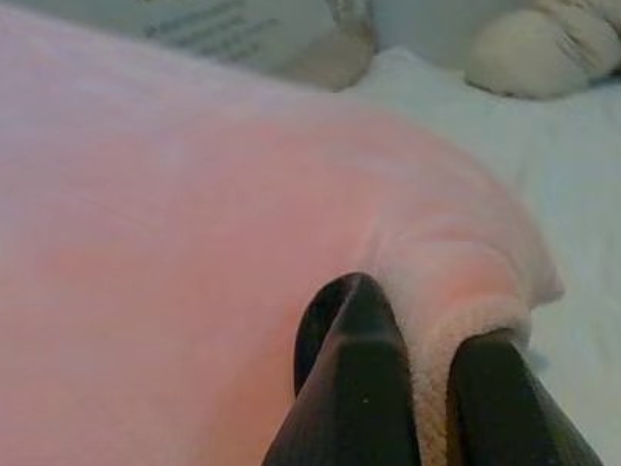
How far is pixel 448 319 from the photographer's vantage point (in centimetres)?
7.9

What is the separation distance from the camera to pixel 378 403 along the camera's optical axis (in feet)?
0.21

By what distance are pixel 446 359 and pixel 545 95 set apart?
3.205ft

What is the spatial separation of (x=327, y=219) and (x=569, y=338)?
0.38 meters

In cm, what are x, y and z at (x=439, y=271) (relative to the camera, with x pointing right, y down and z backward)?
(1.8, 0.6, -9.0)

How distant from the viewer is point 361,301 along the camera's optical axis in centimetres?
8.2

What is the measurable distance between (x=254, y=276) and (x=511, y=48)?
954 mm

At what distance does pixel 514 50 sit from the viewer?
969 millimetres

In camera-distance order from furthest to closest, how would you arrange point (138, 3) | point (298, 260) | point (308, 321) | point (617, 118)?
point (617, 118)
point (138, 3)
point (298, 260)
point (308, 321)

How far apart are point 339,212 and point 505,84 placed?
927 mm

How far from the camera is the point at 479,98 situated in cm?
96.6

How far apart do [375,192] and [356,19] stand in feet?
3.71

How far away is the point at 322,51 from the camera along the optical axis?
103.2 cm

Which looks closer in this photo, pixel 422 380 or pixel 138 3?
pixel 422 380

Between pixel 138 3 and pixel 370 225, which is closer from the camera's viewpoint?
pixel 370 225

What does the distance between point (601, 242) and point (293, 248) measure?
1.703 ft

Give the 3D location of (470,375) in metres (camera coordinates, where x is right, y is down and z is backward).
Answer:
(0.018, 0.016, -0.069)

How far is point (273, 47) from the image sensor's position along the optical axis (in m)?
0.90

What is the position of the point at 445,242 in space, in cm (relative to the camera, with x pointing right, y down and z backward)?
(2.2, 0.2, -10.2)

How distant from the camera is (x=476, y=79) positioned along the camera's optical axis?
3.330 ft

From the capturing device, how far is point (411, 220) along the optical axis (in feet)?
0.37

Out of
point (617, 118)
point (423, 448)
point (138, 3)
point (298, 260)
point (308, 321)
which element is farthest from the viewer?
point (617, 118)
